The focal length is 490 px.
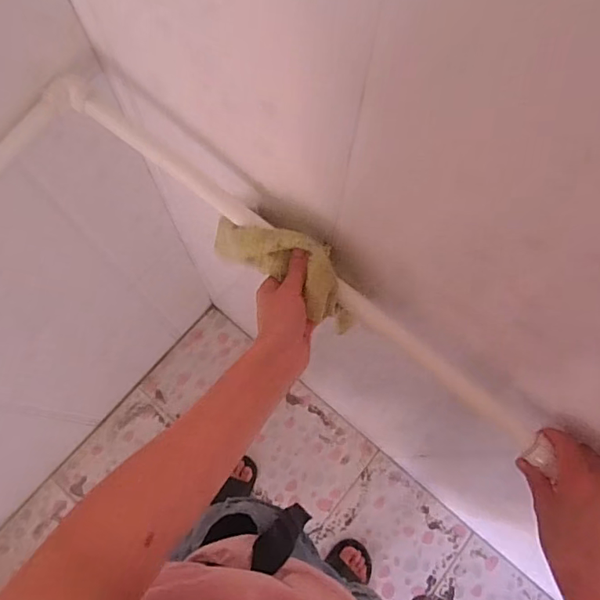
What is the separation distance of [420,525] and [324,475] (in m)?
0.26

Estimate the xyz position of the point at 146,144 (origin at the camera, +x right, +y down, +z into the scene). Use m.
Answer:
(-0.164, -0.167, 0.522)

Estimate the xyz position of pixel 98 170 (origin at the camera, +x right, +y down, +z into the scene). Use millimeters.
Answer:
(-276, -177, 665)

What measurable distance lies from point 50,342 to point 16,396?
0.377 ft

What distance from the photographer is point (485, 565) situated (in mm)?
1179

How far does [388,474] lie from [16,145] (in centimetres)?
108.2

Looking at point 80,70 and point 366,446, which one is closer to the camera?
point 80,70

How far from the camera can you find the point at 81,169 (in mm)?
631

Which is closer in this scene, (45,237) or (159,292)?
(45,237)

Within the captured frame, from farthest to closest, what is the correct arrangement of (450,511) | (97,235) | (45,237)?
(450,511) > (97,235) > (45,237)

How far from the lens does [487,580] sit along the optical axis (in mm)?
1172

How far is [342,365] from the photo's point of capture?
128.6 cm

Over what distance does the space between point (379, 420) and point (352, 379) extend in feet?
0.41

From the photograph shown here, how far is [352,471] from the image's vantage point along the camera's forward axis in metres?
1.25

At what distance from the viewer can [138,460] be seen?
0.36 meters

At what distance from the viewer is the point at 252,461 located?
4.035 ft

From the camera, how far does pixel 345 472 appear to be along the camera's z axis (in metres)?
1.25

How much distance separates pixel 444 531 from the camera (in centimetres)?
121.2

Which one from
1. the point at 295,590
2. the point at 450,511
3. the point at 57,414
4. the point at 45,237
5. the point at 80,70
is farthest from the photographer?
the point at 450,511

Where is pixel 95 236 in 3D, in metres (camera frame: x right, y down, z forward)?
(-0.323, -0.099, 0.769)

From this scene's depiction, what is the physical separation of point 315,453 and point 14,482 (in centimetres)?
67.0

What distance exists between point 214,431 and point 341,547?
971 mm

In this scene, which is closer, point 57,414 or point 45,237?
point 45,237
